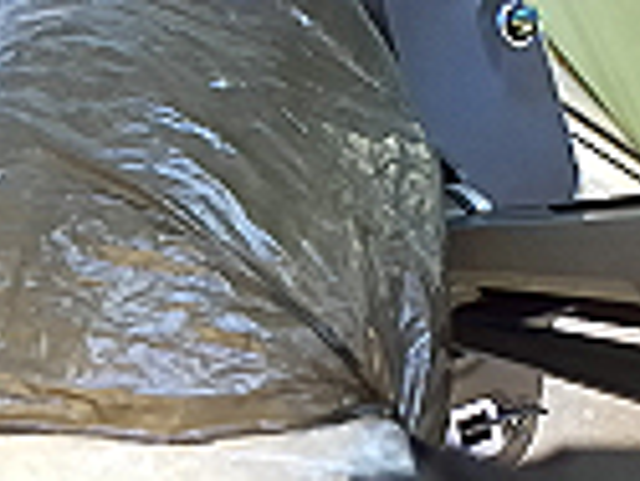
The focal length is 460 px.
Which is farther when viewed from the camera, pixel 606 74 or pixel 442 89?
pixel 606 74

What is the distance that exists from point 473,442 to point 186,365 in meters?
0.46

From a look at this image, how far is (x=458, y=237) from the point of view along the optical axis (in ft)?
0.70

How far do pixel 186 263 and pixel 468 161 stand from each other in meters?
0.48

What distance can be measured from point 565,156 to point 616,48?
27.35 inches

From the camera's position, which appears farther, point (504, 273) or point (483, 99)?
point (483, 99)

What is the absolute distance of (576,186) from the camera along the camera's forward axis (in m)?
0.61

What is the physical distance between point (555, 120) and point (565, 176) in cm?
7.3

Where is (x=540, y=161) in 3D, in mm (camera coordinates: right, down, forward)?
(275, -100, 592)

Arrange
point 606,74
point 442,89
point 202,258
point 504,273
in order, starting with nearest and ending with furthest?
1. point 202,258
2. point 504,273
3. point 442,89
4. point 606,74

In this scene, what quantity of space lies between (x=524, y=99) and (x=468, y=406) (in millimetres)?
376

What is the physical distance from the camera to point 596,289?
0.620 ft

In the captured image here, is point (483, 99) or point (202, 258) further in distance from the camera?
point (483, 99)

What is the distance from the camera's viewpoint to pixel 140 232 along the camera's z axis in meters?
0.12

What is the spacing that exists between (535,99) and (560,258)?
0.47 metres

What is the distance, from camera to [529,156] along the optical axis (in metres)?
0.59

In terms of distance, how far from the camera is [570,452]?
0.321ft

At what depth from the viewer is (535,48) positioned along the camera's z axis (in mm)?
599

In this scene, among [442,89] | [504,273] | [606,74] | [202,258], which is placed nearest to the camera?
[202,258]

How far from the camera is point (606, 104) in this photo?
1.10m

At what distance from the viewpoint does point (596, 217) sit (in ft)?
0.64

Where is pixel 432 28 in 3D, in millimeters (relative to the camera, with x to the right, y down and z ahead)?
(130, -247, 545)

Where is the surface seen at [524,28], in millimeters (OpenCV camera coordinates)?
(257, -268, 595)
